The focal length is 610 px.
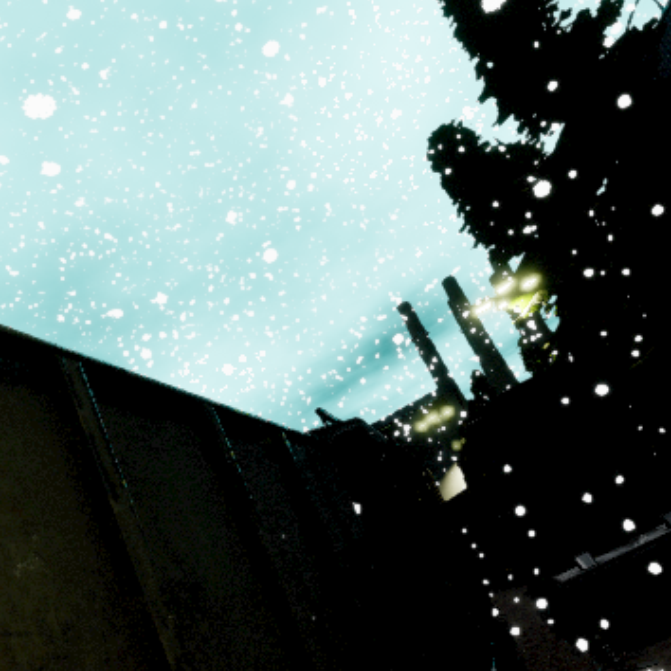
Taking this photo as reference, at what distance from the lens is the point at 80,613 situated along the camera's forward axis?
5.79 feet

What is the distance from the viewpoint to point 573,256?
20.6 m

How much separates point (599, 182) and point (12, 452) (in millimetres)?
17543

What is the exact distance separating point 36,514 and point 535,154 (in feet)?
101

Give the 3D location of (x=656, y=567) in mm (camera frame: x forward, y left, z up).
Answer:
(4353, -2438, -1768)

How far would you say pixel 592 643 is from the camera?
10.6m

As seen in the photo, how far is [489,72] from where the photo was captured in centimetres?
1751

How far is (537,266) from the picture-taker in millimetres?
21019

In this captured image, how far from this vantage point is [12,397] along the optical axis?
2.06m

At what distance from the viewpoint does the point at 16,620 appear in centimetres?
154

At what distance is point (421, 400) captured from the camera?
2323 inches

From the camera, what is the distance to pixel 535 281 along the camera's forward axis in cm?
2163

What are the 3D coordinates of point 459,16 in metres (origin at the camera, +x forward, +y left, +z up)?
(18.08, -3.49, 8.70)

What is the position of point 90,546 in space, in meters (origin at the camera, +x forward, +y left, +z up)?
(1.97, 0.82, -0.72)
